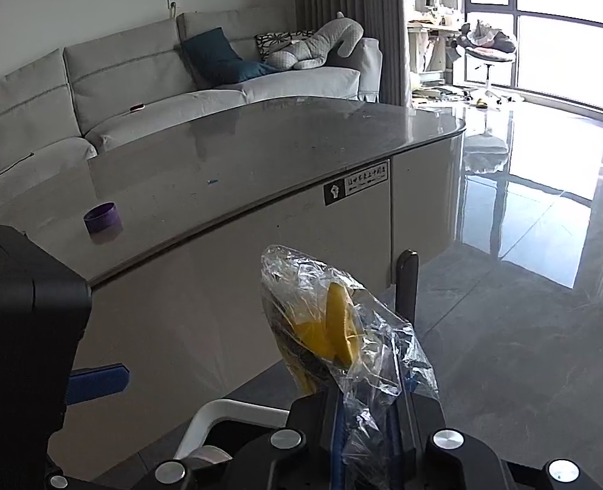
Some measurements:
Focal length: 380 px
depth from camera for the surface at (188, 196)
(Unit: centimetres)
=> 44.7 cm.
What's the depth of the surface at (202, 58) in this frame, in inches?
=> 77.5 in.
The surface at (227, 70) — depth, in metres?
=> 1.910 m.
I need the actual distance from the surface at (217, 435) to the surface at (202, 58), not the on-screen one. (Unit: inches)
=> 84.8 in.
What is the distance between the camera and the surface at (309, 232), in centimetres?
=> 46.7 cm.
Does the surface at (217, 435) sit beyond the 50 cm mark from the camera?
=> No.
